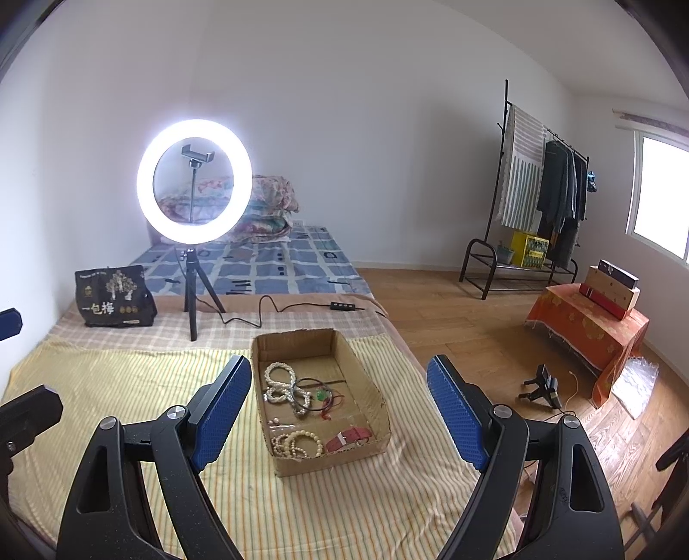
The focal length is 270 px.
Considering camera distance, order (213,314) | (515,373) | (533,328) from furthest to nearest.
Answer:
(533,328) → (515,373) → (213,314)

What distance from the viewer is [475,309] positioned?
61.62 inches

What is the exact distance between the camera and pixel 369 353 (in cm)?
55.8

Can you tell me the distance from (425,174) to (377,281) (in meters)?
0.896

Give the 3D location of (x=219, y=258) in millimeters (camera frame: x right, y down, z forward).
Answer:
(-504, -118, 1035)

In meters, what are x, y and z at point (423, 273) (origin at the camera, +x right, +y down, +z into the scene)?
(0.682, -0.101, 2.058)

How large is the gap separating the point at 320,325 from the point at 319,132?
142.7cm

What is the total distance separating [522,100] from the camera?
1547mm

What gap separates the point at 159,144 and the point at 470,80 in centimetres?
227.9

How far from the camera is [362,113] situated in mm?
1525

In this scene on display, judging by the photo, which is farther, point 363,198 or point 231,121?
point 363,198

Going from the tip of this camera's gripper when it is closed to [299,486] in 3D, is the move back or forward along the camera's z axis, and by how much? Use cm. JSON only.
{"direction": "forward", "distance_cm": 14.7}

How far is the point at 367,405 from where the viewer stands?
39.8 centimetres

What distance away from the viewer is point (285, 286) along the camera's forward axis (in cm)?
86.6

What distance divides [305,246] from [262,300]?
0.644 m

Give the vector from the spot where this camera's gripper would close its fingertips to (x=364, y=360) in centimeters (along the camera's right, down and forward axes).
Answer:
(5.3, 11.7, 40.5)

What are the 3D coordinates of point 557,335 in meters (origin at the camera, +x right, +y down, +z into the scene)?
(1.279, 0.287, 1.144)

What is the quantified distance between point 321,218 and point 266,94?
966mm

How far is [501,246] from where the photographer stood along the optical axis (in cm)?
176.8

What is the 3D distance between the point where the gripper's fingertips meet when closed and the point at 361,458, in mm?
283

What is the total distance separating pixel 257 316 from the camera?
2.146 feet

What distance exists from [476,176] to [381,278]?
1199 mm

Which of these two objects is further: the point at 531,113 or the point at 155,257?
the point at 531,113

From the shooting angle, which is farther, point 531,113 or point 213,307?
point 531,113

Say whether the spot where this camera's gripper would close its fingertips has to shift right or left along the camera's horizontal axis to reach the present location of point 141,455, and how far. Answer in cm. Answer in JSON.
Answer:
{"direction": "left", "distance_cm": 6.5}

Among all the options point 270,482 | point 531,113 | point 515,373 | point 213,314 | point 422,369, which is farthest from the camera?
point 531,113

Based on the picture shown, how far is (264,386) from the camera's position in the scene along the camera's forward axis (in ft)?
1.409
